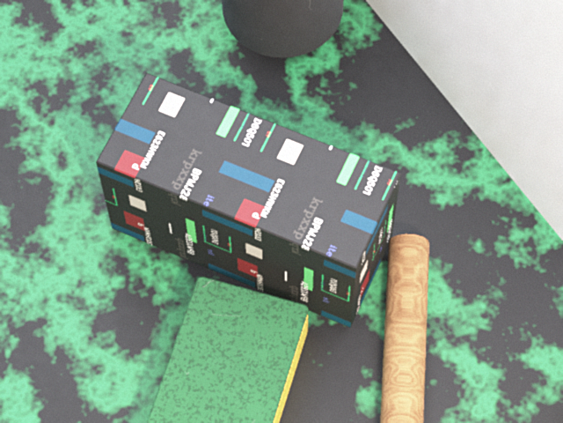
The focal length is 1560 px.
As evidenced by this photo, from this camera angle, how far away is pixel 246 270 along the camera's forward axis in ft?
3.08

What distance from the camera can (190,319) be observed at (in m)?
0.91

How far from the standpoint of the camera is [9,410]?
92.7cm

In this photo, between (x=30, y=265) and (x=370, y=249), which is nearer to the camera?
(x=370, y=249)

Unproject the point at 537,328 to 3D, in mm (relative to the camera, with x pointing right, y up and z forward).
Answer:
(156, -71, 948)

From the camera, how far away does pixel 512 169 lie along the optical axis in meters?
0.98

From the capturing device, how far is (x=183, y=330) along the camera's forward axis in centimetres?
90.9

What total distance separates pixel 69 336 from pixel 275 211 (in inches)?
6.34

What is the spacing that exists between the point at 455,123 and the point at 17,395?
1.073ft

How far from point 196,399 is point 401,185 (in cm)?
20.2

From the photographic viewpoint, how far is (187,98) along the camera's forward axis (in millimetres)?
912

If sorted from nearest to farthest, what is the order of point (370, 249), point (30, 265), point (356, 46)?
point (370, 249) < point (30, 265) < point (356, 46)

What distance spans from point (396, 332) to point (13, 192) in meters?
0.26

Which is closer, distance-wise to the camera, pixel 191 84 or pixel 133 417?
pixel 133 417

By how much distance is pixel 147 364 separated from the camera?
36.97 inches

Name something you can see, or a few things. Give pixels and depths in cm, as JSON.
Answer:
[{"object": "box", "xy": [248, 198], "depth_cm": 88.4}]

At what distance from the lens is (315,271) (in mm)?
895

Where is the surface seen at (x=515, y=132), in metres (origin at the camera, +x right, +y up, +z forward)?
(0.142, 0.048, 0.950)
